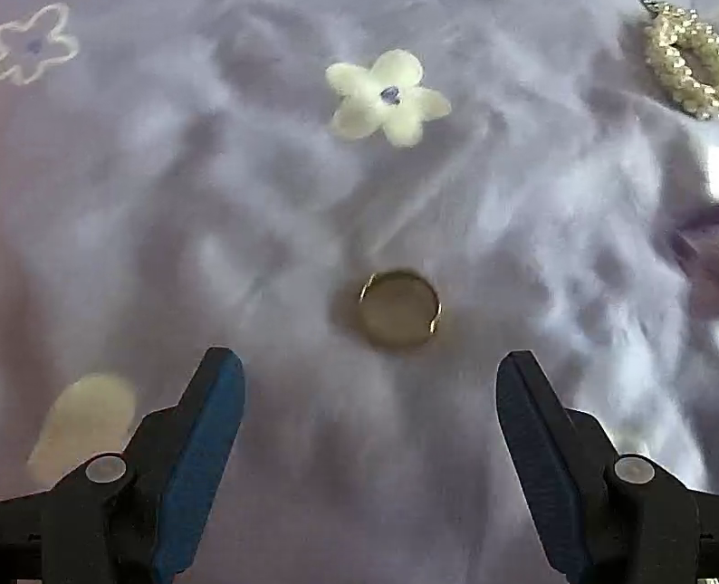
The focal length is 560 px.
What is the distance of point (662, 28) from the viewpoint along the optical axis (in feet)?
0.68

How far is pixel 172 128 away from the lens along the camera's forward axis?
170mm

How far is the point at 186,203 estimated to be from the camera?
0.16m

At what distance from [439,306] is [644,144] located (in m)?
0.11

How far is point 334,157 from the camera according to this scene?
17.1 cm

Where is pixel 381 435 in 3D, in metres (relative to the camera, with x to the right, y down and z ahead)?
(0.005, 0.036, 0.138)

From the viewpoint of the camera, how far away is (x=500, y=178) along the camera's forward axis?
0.17 metres

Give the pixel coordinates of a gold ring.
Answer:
(398, 310)

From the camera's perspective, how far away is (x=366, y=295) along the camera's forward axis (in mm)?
155

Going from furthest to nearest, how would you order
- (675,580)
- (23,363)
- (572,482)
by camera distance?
(23,363), (572,482), (675,580)

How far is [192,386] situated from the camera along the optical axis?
10.2 centimetres

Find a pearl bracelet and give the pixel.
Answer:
(695, 65)

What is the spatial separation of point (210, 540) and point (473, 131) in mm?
147

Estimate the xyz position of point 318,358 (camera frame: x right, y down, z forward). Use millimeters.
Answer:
(-11, 17, 146)

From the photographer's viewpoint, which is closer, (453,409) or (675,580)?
(675,580)

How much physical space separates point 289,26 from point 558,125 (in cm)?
10.5

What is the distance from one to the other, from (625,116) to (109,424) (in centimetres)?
20.5

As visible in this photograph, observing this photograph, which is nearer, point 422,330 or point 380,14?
point 422,330

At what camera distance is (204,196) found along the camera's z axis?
6.36 inches
